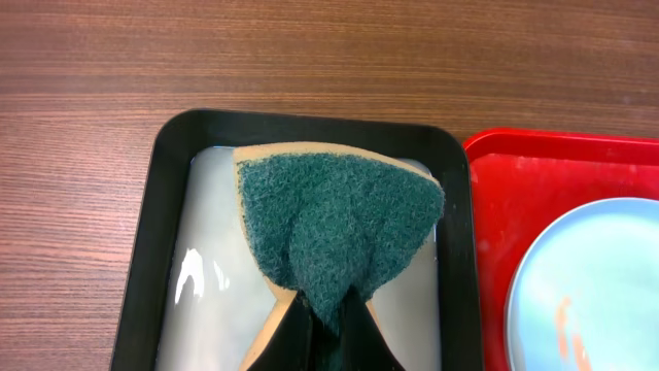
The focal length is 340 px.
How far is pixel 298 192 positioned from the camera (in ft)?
0.301

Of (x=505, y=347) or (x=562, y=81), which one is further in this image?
(x=562, y=81)

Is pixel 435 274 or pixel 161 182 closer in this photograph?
pixel 161 182

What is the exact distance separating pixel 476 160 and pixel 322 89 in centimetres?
12.6

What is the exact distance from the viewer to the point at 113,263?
0.214 m

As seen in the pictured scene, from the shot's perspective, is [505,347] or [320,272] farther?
[505,347]

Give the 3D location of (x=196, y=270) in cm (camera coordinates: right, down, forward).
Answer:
(-8.5, 5.3, 21.2)

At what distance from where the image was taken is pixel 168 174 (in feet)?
0.673

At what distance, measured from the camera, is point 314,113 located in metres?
0.251

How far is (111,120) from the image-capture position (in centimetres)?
24.3

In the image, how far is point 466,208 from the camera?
0.196 m

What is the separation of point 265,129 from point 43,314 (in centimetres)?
17.7

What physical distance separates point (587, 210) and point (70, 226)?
353mm

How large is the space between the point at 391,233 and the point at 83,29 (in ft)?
0.993

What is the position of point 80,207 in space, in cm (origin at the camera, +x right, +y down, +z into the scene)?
(-16.8, 1.4, 22.3)

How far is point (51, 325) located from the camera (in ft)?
0.659

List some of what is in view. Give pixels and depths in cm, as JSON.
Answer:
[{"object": "sponge", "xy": [335, 221], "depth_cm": 9.3}]

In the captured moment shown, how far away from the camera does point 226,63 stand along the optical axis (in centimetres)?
26.1
